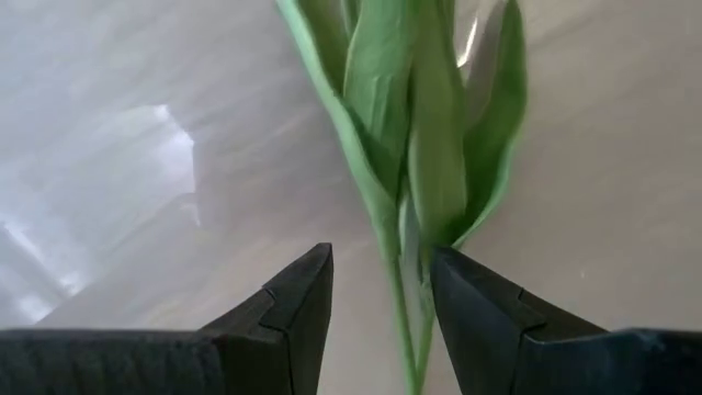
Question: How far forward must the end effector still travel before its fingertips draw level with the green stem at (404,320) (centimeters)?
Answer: The green stem at (404,320): 0.9 cm.

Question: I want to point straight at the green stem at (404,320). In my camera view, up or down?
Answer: I'd say down.

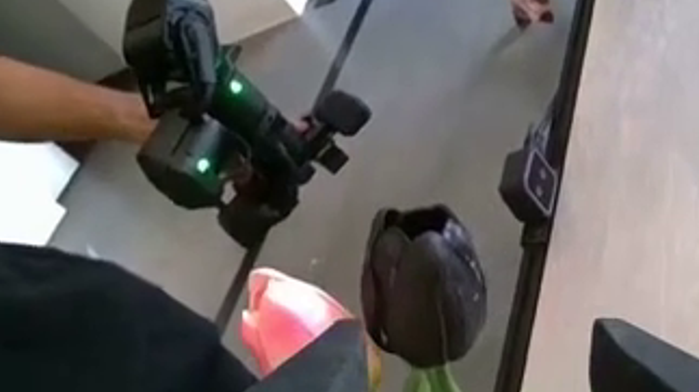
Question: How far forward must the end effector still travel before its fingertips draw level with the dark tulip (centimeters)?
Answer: The dark tulip: 6.9 cm.

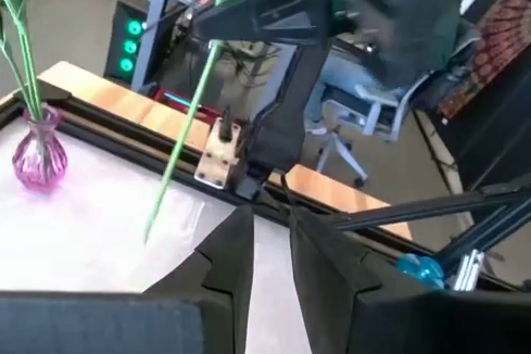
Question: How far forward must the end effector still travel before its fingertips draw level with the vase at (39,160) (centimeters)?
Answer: The vase at (39,160): 29.7 cm.

